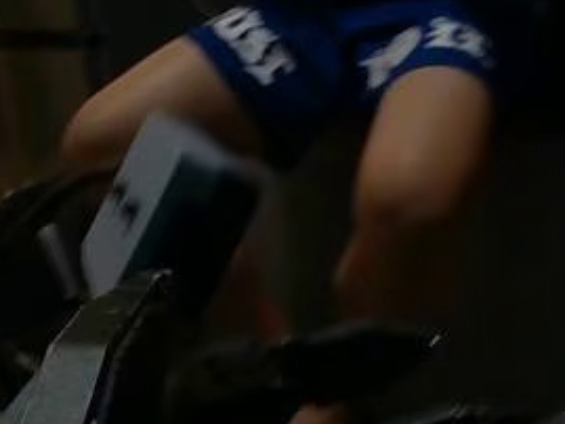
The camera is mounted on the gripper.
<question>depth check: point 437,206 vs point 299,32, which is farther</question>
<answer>Point 299,32.</answer>
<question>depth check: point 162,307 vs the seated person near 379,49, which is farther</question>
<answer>The seated person near 379,49.</answer>
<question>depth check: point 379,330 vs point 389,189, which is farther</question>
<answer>Point 389,189.</answer>
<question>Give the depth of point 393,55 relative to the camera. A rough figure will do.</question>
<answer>About 0.89 meters.</answer>
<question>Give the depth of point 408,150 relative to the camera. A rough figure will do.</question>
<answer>About 0.82 meters.</answer>
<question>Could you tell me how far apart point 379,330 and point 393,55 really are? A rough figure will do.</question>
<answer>About 0.67 meters.</answer>
